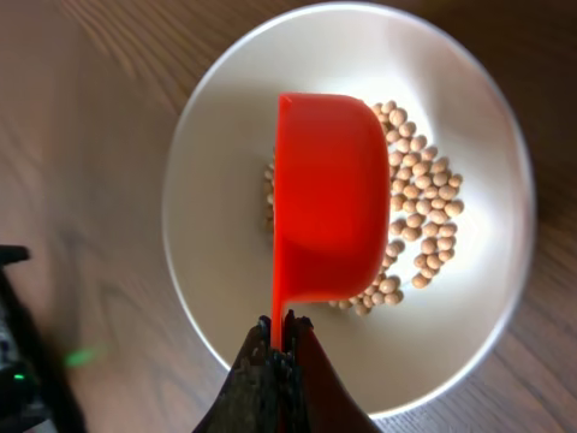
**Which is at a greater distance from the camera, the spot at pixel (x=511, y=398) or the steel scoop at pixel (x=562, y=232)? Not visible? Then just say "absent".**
absent

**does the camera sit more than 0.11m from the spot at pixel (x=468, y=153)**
yes

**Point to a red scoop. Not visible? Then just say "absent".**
(x=327, y=197)

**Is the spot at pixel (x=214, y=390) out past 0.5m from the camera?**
no

